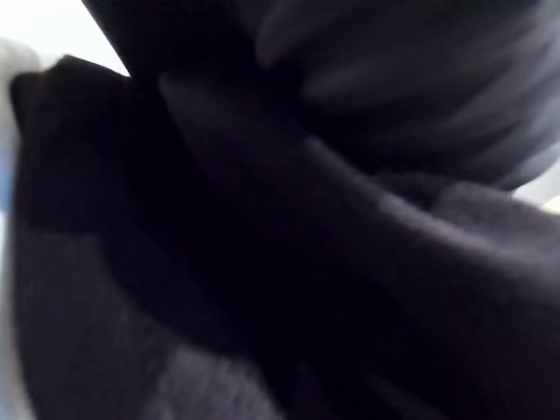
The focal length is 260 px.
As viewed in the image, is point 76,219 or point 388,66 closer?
point 388,66

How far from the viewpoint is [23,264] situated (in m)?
0.076

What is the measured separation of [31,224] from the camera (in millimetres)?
84

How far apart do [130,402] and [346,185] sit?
0.073 m

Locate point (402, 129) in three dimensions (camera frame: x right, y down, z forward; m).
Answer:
(0.034, -0.026, 0.078)

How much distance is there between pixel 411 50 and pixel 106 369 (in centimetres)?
10.8

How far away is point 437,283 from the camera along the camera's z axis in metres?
0.067

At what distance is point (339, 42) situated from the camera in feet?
0.214

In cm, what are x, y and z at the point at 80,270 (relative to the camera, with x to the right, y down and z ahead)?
(-6.2, 1.6, 7.9)

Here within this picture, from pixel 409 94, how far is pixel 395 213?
0.034 meters

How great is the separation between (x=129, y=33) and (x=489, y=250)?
12.2cm

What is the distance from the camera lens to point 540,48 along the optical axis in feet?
0.261

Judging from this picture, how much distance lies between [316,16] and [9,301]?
0.321 ft

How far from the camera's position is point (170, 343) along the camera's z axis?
0.232 feet

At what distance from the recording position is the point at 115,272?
3.17 inches

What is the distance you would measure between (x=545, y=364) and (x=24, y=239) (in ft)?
0.427

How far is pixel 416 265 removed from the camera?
6.9 centimetres

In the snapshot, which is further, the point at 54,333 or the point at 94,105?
the point at 94,105

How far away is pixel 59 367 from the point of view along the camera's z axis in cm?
6.0

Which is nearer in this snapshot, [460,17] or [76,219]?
[460,17]

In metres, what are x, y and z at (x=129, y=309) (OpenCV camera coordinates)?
(-0.045, 0.026, 0.075)
